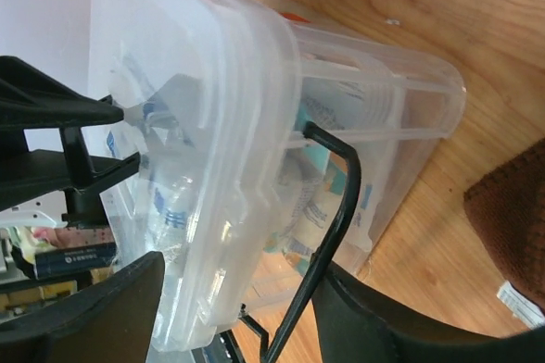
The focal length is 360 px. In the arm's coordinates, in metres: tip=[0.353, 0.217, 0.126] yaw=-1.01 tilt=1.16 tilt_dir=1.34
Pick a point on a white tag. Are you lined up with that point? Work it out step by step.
White tag: pixel (526, 310)
Spot straight below the gripper: (235, 260)
Offset right in the picture ≈ 0.066 m
Offset up in the picture ≈ -0.021 m
Picture right, in the arm's axes = (cos(yaw), sin(yaw)) = (cos(-1.01), sin(-1.01)) = (0.532, -0.847)
Picture up, in the arm's axes = (-sin(yaw), cos(yaw)) = (0.847, 0.532)
Move = offset right × picture right + offset up × picture up = 0.066 × (0.532, -0.847) + (-0.021) × (0.847, 0.532) = (0.017, -0.067) m
Target = tip + move = (0.353, 0.217) + (0.017, -0.067) = (0.370, 0.150) m
Distance to move = √(0.017² + (-0.067)²) = 0.069 m
Lined up (within 0.02 m)? 0.069 ≥ 0.02, so no
